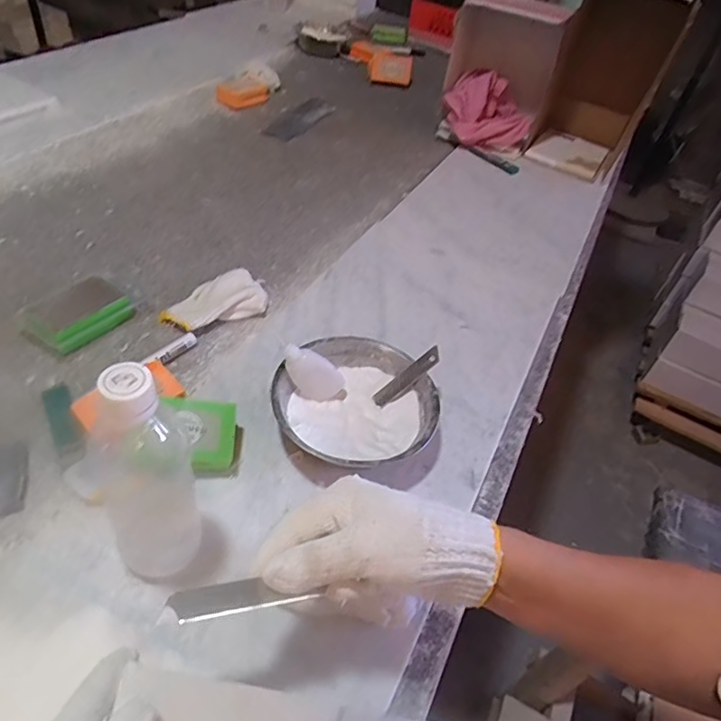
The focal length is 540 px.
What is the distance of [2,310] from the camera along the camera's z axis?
24.38 inches

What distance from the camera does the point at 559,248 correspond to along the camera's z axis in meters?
0.88

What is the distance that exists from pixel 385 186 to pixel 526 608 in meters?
0.79

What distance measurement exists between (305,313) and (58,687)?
442 mm

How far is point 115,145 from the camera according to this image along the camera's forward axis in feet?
3.03

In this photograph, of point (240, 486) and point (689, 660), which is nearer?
point (689, 660)

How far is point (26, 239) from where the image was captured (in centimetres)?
72.0

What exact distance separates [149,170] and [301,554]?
774 mm

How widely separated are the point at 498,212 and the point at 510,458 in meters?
0.52

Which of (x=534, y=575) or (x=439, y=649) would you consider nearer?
(x=534, y=575)

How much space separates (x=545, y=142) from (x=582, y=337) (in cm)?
99.9

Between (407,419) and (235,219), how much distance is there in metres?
0.46

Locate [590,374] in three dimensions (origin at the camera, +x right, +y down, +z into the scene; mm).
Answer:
(793, 48, 1876)

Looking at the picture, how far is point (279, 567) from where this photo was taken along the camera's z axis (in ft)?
1.04

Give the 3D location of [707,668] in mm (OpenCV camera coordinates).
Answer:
(204, 180, 319)

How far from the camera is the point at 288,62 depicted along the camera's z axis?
1334 millimetres

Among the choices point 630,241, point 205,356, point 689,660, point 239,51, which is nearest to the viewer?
point 689,660

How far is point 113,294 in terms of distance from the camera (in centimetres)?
62.3

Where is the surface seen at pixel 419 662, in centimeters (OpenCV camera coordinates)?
(4.6, 23.6, 42.5)

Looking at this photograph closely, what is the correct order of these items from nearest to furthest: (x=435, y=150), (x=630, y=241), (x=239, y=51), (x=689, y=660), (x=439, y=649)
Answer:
(x=689, y=660), (x=439, y=649), (x=435, y=150), (x=239, y=51), (x=630, y=241)

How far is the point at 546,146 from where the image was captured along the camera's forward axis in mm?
1133

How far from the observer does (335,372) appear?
554mm

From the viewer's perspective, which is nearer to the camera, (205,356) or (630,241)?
(205,356)
